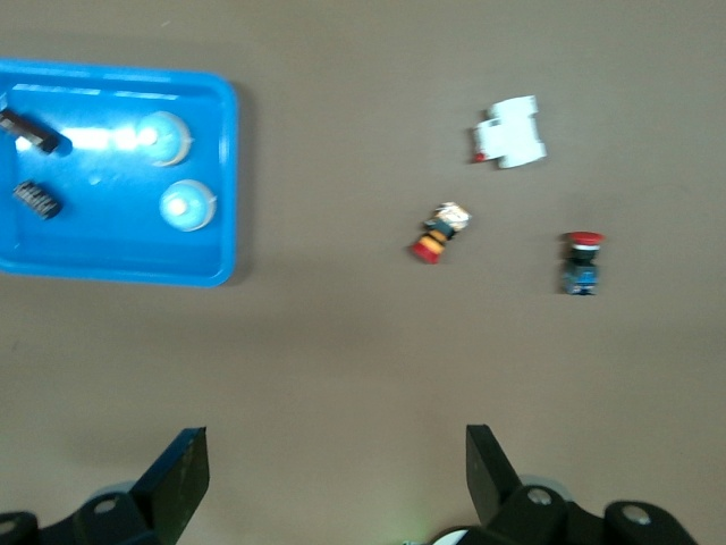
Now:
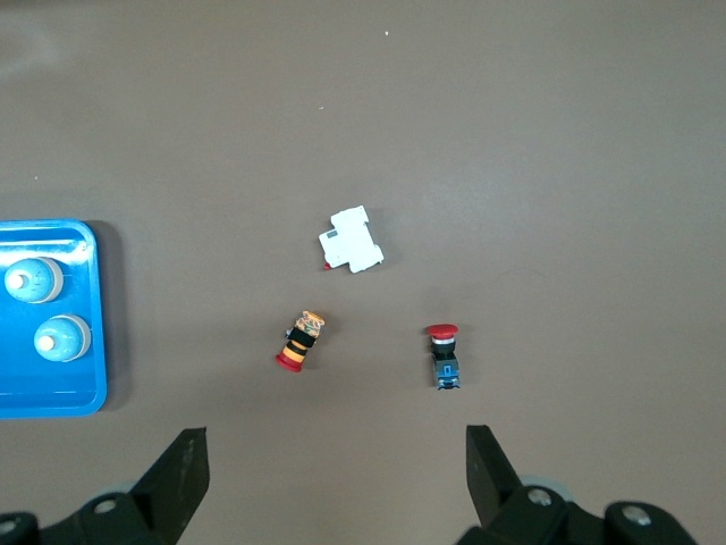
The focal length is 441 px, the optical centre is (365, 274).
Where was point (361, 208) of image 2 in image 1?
[530, 98]
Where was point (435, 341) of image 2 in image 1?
[577, 246]
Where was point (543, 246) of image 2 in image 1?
[698, 163]
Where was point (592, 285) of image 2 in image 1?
out of view
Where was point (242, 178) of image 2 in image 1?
[396, 52]
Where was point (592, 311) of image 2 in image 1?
out of view
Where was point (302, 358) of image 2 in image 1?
[440, 250]
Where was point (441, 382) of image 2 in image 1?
[578, 287]
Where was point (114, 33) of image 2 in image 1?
out of view
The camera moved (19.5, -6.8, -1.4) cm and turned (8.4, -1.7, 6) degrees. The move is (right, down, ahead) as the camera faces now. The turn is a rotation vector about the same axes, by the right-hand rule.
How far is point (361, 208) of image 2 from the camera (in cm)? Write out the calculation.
Match in image 1: (530, 98)
Lens distortion: small
Corrected for the turn = (530, 98) rotated by (-8.4, 1.7, -6) degrees = (521, 152)
Shift in x = 521 − 361 = 160 px
Pixels from centre = 521 − 365 = 156 px
Depth = (focal length × move right − pixels from centre × move ahead) / shift = (441 × 19.5 − 156 × (-1.4)) / 160 = (8599.5 − (-218.4)) / 160 = 8817.9 / 160 = 55.1 cm
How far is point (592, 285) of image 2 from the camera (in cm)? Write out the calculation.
Match in image 1: out of view, so can't triangulate
Depth ≈ 57.3 cm
